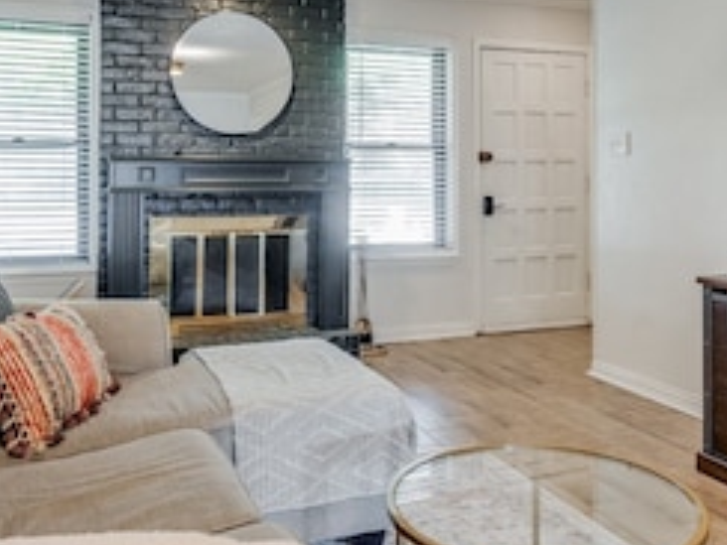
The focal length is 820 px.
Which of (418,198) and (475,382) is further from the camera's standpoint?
(418,198)

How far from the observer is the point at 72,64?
4616 mm

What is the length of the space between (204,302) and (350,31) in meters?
1.93

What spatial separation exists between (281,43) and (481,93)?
1.47 metres

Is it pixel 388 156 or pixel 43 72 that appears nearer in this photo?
pixel 43 72

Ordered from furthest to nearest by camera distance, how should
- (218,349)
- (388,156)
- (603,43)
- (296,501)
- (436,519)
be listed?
1. (388,156)
2. (603,43)
3. (218,349)
4. (296,501)
5. (436,519)

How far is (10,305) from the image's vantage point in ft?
9.25

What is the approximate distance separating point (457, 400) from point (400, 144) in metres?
1.98

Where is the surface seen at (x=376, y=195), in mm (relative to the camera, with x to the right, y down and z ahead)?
(95, -543, 5438)

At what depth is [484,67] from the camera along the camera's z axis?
549cm

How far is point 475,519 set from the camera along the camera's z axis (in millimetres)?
2078

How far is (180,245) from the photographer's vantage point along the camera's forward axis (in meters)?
4.74

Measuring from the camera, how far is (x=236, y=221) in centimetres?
485

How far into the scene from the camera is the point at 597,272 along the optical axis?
459cm

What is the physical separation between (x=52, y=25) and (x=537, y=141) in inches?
128

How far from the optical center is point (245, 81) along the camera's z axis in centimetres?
483

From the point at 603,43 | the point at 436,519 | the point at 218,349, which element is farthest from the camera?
the point at 603,43

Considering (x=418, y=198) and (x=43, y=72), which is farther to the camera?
(x=418, y=198)

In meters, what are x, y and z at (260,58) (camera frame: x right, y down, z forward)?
(-0.62, -1.32, 4.84)

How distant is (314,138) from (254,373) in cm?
263

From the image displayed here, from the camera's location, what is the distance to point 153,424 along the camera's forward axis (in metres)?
2.29

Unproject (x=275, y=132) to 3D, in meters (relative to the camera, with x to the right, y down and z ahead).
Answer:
(-0.53, -0.87, 4.92)

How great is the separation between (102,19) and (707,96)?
3.27m
